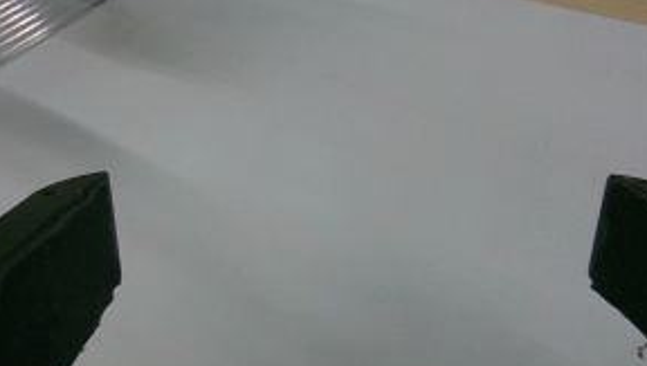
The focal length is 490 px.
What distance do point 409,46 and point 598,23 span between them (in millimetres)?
124

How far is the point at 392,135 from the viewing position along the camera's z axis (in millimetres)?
253

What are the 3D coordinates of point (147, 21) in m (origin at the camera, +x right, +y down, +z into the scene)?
(-0.120, -0.110, 0.322)

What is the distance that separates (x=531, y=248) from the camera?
0.691 feet

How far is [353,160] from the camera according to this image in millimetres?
242

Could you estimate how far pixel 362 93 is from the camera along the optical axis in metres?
0.274

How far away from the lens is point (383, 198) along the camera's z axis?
0.227 metres

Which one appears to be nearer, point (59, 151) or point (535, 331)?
point (535, 331)

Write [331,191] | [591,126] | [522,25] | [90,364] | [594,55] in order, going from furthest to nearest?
1. [522,25]
2. [594,55]
3. [591,126]
4. [331,191]
5. [90,364]

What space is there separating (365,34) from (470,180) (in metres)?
0.128

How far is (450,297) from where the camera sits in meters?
0.197

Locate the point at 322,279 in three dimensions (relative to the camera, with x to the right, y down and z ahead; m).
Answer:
(-0.001, 0.039, 0.202)

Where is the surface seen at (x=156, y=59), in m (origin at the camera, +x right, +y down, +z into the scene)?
(-0.104, -0.077, 0.296)

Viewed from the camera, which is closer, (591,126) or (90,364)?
(90,364)

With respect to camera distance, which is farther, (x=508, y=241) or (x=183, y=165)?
(x=183, y=165)

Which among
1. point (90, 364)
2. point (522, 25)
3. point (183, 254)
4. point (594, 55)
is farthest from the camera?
point (522, 25)

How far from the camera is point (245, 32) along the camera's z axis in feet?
1.024

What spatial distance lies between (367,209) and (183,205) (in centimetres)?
8.5

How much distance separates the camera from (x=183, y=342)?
186 mm

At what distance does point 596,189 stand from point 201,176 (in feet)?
0.611

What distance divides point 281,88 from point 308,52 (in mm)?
37

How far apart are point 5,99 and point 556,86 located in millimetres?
314

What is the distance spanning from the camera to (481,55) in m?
0.293
